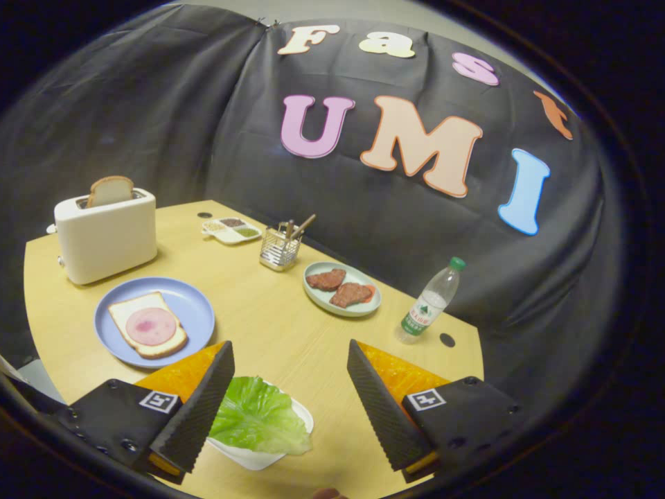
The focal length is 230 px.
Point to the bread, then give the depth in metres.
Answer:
(147, 324), 0.238 metres

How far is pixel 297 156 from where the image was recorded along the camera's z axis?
77.4 centimetres

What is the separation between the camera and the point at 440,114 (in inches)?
21.04

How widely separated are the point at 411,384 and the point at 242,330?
1.117ft

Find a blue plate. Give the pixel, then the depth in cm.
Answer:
(187,305), 32.6 cm

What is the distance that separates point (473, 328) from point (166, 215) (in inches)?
42.80

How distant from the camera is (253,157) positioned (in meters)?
0.841

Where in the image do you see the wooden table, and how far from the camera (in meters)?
[270,319], 0.403 meters

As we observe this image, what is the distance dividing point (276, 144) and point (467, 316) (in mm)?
1025

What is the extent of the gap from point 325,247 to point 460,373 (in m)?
0.659

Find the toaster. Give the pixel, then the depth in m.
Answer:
(105,235), 0.245 m

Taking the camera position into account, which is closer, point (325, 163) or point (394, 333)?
point (394, 333)

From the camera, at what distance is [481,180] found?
1.834 ft

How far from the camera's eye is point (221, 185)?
0.937m

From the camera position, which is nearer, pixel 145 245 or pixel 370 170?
pixel 145 245

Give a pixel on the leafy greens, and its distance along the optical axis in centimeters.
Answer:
(258, 416), 20.7 centimeters

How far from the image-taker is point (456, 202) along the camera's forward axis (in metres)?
0.614

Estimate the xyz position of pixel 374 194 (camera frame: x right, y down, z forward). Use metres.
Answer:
(0.141, -0.205, 0.716)

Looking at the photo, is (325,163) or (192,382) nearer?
(192,382)

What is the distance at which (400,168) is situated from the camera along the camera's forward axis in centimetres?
65.3

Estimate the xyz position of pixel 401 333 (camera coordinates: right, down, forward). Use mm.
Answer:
(156, 204, 447)

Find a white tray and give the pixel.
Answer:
(254,459)

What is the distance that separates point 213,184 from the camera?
94.8 centimetres
